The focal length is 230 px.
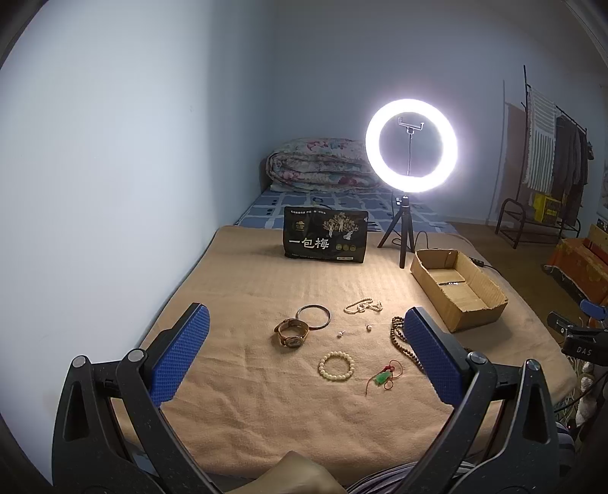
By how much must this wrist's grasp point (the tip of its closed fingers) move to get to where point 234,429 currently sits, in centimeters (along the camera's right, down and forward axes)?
(-9.9, 23.4, 10.8)

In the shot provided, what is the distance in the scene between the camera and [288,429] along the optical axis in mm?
247

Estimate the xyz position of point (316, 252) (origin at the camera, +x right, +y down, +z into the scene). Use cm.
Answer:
(3.3, 3.6, 66.3)

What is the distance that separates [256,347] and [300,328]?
0.096m

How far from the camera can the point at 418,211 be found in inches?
45.92

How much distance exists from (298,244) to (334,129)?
4.154 feet

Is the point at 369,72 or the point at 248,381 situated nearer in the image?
the point at 248,381

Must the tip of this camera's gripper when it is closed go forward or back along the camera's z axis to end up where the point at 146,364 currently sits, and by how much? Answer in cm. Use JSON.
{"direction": "back", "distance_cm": 7.1}

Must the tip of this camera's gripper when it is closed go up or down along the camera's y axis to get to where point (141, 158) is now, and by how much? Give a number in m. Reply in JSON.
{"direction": "up", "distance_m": 0.199}

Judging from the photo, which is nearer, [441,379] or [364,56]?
[441,379]

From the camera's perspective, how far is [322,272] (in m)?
0.613

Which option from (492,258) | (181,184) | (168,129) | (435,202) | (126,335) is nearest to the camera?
(126,335)

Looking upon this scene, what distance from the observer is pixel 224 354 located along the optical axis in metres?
0.365

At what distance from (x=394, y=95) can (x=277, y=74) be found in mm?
899

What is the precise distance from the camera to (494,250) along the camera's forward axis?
1407 millimetres

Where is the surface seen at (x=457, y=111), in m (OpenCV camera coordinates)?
(1.304, -1.104, 1.463)

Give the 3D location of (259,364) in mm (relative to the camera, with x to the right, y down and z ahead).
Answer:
(-77, 210, 353)

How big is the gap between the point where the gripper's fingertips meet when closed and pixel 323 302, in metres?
0.391

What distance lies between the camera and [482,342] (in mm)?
355

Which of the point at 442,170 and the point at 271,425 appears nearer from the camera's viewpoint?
the point at 271,425

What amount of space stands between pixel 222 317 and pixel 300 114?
5.059 feet

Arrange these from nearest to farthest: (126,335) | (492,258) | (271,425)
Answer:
1. (271,425)
2. (126,335)
3. (492,258)

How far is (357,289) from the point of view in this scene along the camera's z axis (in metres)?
0.545

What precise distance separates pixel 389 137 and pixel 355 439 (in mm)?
661

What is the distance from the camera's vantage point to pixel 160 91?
14.56 inches

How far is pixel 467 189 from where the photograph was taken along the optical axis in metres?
1.782

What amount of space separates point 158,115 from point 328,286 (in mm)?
568
